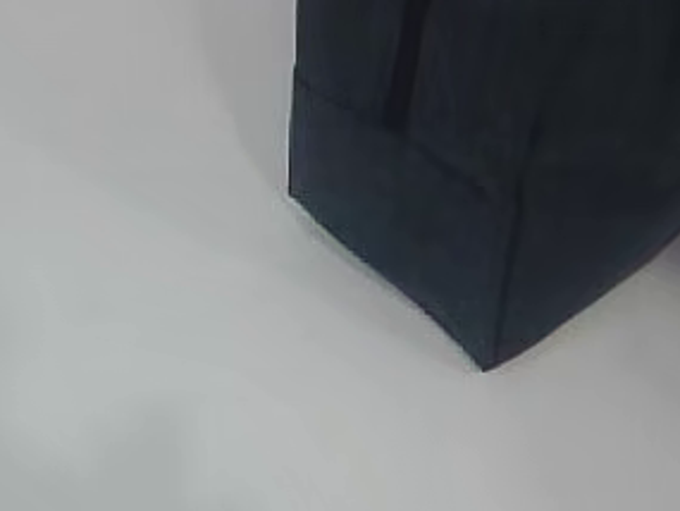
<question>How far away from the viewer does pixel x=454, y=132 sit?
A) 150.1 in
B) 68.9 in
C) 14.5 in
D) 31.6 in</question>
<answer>C</answer>
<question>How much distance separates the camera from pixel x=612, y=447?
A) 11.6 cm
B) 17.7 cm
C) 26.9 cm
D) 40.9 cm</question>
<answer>D</answer>
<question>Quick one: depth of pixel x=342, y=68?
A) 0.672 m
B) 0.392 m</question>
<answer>B</answer>
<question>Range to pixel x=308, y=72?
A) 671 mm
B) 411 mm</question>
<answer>B</answer>
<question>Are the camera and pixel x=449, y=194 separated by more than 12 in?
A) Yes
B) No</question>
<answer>A</answer>
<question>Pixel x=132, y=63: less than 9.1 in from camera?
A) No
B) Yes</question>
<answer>A</answer>
